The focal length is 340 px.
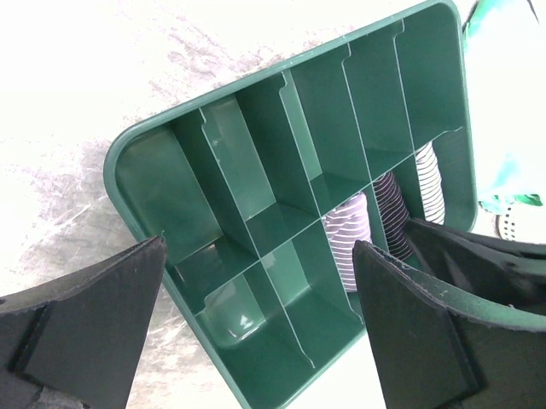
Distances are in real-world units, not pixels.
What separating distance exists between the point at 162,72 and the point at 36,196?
122 mm

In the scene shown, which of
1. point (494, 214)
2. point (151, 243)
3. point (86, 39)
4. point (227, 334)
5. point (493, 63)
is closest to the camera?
point (151, 243)

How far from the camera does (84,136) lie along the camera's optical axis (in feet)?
0.747

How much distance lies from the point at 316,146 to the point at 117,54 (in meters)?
0.185

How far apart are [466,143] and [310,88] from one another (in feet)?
0.570

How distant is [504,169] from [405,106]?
10.35 inches

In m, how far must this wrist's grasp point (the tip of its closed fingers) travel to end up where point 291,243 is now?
0.193

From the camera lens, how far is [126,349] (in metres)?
0.111

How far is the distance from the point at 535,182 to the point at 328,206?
372 mm

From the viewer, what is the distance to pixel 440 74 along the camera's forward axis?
308mm

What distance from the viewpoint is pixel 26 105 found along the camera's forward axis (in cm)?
20.8

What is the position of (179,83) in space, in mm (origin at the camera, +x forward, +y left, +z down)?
(252, 70, -94)

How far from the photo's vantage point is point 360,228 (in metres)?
0.300

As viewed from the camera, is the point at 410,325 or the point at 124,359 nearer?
the point at 410,325

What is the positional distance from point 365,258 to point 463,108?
258 mm

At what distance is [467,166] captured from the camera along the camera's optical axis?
1.123 feet

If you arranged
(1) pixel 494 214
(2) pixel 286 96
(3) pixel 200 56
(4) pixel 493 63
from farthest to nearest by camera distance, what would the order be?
(1) pixel 494 214
(4) pixel 493 63
(2) pixel 286 96
(3) pixel 200 56

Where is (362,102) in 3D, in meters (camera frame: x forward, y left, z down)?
(0.328, -0.089, -0.102)

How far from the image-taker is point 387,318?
0.106 metres

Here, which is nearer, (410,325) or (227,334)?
(410,325)

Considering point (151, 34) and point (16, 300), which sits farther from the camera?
point (151, 34)

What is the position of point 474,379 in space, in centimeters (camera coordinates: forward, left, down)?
(6.2, -3.8, 3.3)

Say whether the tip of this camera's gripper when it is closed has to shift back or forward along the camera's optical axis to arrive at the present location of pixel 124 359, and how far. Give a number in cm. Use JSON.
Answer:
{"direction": "back", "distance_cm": 4.0}

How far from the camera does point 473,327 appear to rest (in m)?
0.061

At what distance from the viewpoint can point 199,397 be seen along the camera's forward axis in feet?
1.050

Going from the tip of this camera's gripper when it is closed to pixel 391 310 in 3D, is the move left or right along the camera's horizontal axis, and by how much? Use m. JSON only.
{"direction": "right", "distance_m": 0.043}

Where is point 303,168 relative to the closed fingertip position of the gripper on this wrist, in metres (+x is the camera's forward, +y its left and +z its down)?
(0.099, -0.029, -0.046)
